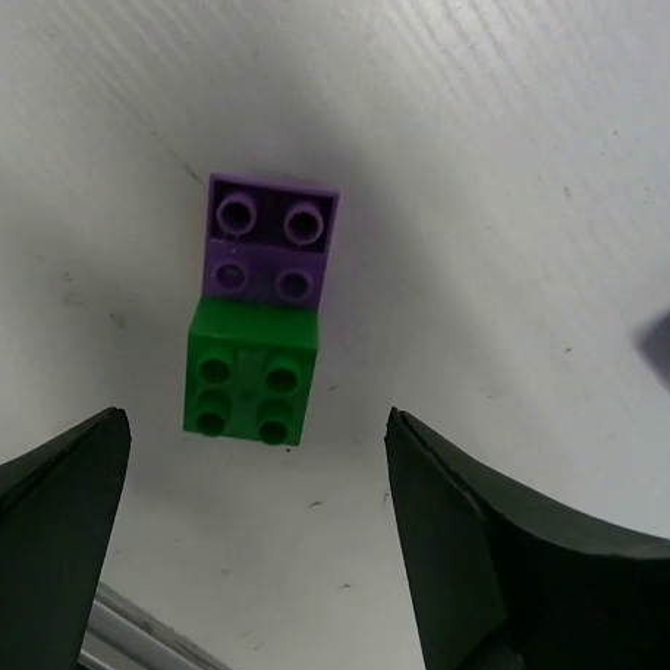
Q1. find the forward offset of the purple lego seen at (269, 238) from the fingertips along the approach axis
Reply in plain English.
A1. 3.2 centimetres ahead.

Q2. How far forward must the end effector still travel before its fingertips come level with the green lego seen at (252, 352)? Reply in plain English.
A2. Roughly 0.7 centimetres ahead of the tips.

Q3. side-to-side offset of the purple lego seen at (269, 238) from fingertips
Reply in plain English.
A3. Roughly 0.3 centimetres to the right for the purple lego seen at (269, 238).

